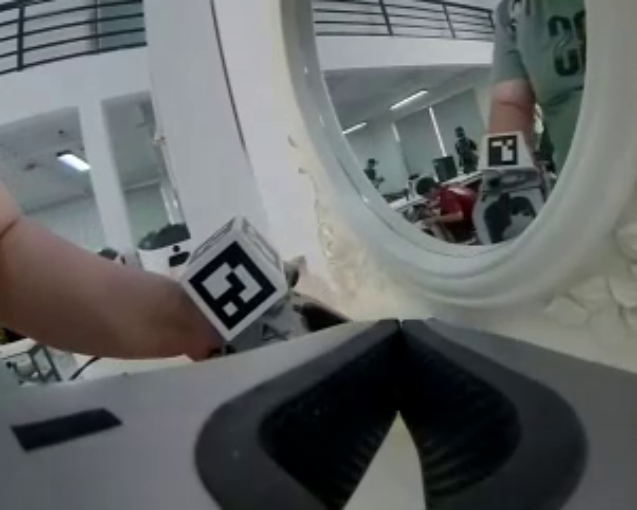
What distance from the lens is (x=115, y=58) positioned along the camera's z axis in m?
2.747

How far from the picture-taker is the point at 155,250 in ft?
7.800

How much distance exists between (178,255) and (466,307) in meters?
2.389

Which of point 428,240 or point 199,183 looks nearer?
point 428,240

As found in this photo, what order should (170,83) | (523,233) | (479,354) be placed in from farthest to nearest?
(170,83)
(523,233)
(479,354)

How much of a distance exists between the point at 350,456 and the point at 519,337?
0.918 ft

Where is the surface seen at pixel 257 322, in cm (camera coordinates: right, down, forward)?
(-4.9, 5.5, 27.0)

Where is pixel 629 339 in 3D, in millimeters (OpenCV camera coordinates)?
(233, 84, 184)

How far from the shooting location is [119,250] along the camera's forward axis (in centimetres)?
295.3

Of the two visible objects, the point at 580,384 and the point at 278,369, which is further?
the point at 278,369

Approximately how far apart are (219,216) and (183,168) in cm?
20.2

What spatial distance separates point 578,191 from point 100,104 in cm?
376.1

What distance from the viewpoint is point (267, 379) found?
3.31 inches

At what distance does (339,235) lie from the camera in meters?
0.556

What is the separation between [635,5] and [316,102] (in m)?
0.482

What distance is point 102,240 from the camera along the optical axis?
9.650ft

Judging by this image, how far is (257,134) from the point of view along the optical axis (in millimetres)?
938

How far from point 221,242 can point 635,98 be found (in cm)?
30.6

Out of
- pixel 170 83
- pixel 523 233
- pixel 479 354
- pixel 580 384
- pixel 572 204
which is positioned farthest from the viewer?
pixel 170 83

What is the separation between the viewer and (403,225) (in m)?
0.453

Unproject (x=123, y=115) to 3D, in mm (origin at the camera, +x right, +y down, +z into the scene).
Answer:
(-2253, -1412, 3242)

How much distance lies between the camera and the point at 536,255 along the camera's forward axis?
22.4 centimetres

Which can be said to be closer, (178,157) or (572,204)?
(572,204)
